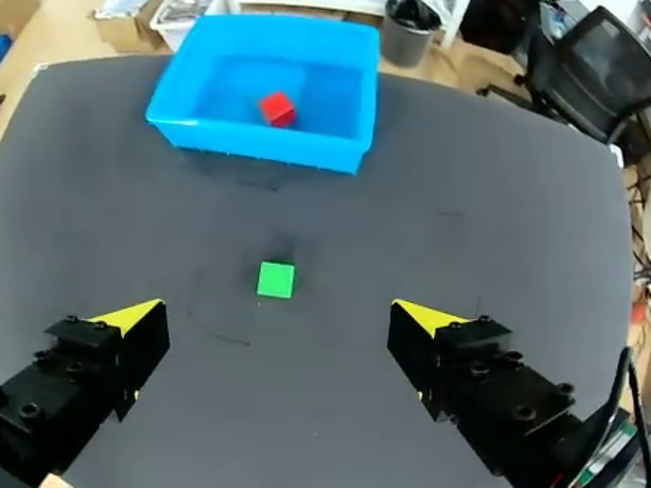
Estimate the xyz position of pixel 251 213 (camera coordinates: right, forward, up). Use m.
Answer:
(-0.076, 0.308, 0.031)

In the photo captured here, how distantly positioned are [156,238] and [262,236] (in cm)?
11.8

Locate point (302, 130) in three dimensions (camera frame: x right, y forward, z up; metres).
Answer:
(-0.025, 0.327, 0.126)

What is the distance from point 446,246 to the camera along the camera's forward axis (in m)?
0.311

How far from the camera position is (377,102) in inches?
13.39

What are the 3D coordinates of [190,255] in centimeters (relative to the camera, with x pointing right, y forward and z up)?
(-13.8, 29.6, -1.5)

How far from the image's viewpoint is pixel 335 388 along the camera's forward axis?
0.281m

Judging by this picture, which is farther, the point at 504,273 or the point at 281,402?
the point at 504,273

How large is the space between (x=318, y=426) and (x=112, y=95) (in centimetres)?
49.7

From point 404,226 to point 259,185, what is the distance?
156mm

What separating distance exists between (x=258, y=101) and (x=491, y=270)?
13.14 inches

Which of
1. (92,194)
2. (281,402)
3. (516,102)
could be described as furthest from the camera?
(516,102)

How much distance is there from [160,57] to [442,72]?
1278 mm

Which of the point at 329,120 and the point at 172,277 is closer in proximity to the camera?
the point at 172,277

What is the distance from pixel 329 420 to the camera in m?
0.274

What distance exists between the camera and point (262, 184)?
1.029ft

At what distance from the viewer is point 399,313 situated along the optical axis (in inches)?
4.38

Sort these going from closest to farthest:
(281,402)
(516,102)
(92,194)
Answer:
(281,402), (92,194), (516,102)

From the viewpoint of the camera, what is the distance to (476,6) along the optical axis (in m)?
1.053

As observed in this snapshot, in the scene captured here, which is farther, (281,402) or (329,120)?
(329,120)

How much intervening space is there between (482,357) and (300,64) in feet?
1.245

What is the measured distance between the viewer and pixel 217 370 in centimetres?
27.7

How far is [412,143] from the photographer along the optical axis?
332 millimetres
